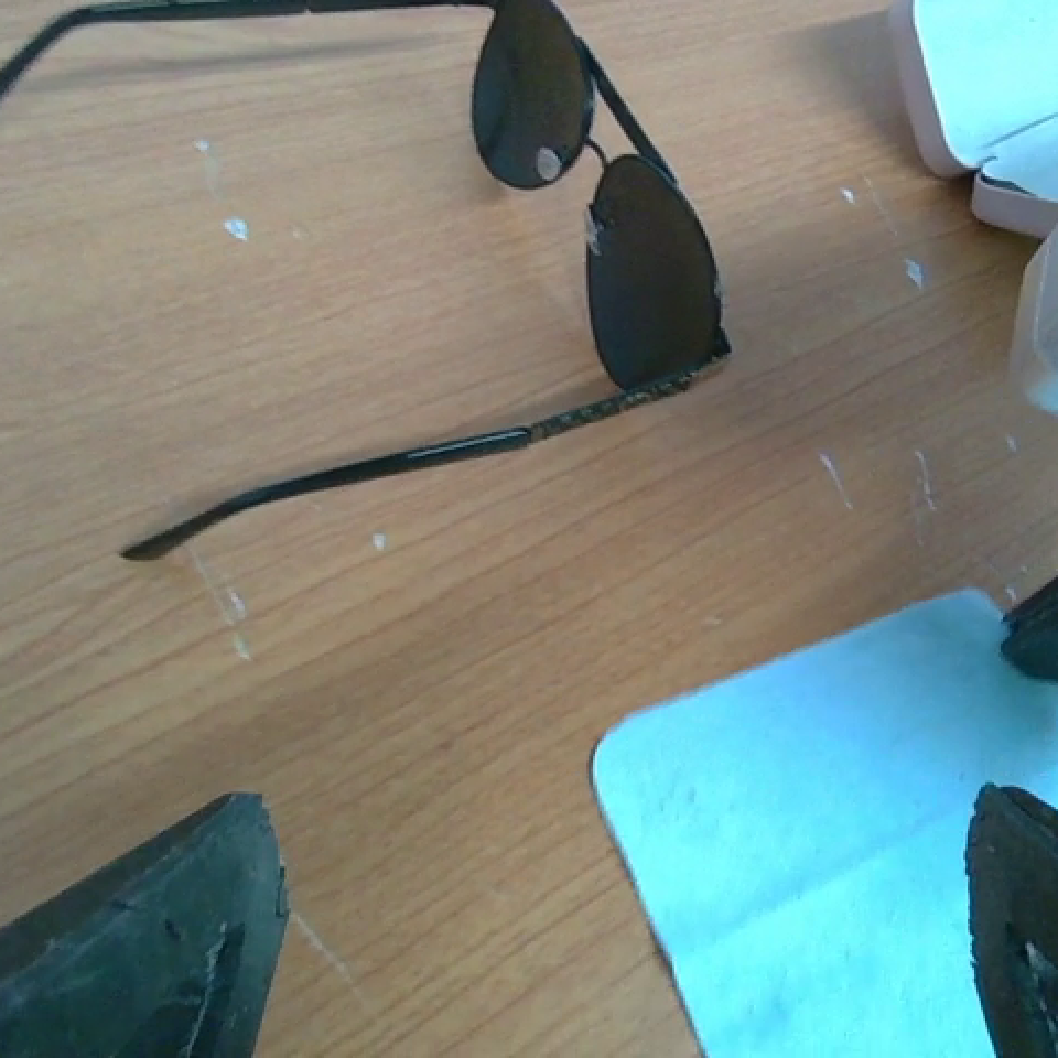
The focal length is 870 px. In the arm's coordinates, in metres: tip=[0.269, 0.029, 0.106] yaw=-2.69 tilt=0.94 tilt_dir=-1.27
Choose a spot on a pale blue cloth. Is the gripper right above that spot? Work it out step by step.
Pale blue cloth: at (787, 805)
Where the gripper would land: (522, 915)
Offset right in the image ≈ 0.062 m
Offset up in the image ≈ 0.025 m
Image right, in the arm's axes = (cos(yaw), sin(yaw)) = (cos(-2.69), sin(-2.69)) = (-0.900, -0.436)
Image up, in the arm's axes = (-sin(yaw), cos(yaw)) = (0.436, -0.900)
Move = offset right × image right + offset up × image up = 0.062 × (-0.900, -0.436) + 0.025 × (0.436, -0.900) = (-0.045, -0.050) m
Goal = tip + move = (0.269, 0.029) + (-0.045, -0.050) = (0.224, -0.021) m
Length of the move = √((-0.045)² + (-0.050)²) = 0.067 m
Lined up (within 0.02 m)? 0.067 ≥ 0.02, so no
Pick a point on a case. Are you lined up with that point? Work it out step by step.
Case: at (1039, 98)
Where the gripper would land: (522, 915)
Offset right in the image ≈ 0.185 m
Offset up in the image ≈ 0.295 m
Image right, in the arm's axes = (cos(yaw), sin(yaw)) = (cos(-2.69), sin(-2.69)) = (-0.900, -0.436)
Image up, in the arm's axes = (-sin(yaw), cos(yaw)) = (0.436, -0.900)
Move = offset right × image right + offset up × image up = 0.185 × (-0.900, -0.436) + 0.295 × (0.436, -0.900) = (-0.038, -0.346) m
Goal = tip + move = (0.269, 0.029) + (-0.038, -0.346) = (0.231, -0.317) m
Length of the move = √((-0.038)² + (-0.346)²) = 0.348 m
Lined up (within 0.02 m)? 0.348 ≥ 0.02, so no
